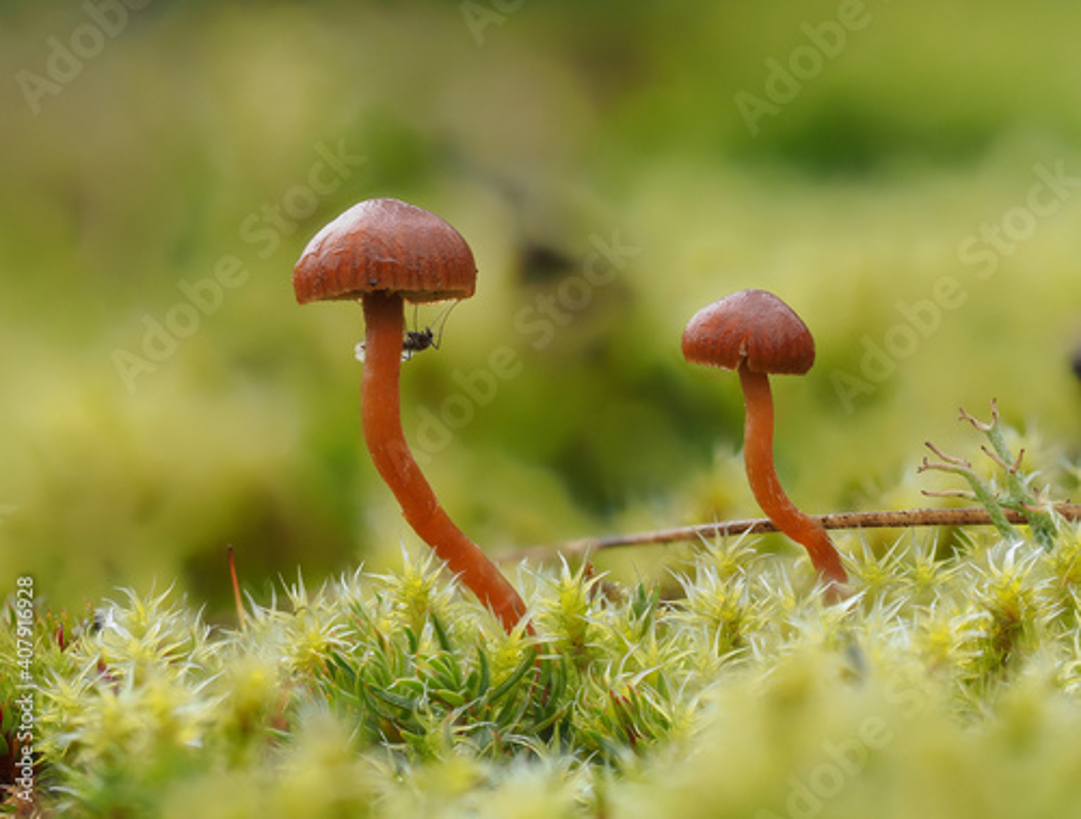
> Which has the bigger maximum extent, the mushroom @ 383,286 or the mushroom cap @ 385,256?
The mushroom
> Can you measure the small insect on stem @ 418,338 to the mushroom @ 383,286?
2.1 centimetres
> What depth does the camera see the small insect on stem @ 418,338 at?
14.5 centimetres
> What's the distance to the mushroom cap @ 385,256 from the camera position?
12.3 centimetres
> What size is the mushroom stem @ 405,465 along its longest edge?
3.2 centimetres
> How far is it from the mushroom stem @ 405,465 over to the mushroom cap @ 385,256?
2.0 centimetres
> Depth estimate for the mushroom @ 383,286, please.
12.4 centimetres
